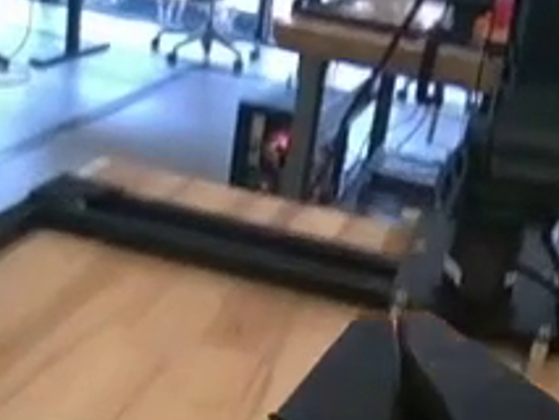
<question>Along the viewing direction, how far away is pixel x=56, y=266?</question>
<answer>Looks like 66.2 centimeters.</answer>
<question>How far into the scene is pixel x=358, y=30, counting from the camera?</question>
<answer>Estimated at 195.1 centimeters.</answer>
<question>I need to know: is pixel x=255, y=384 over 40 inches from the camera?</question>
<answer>no</answer>
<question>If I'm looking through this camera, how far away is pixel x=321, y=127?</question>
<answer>Approximately 206.9 centimeters.</answer>
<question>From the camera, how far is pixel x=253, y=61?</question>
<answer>Around 473.4 centimeters.</answer>
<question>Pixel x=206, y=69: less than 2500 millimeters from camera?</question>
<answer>no</answer>
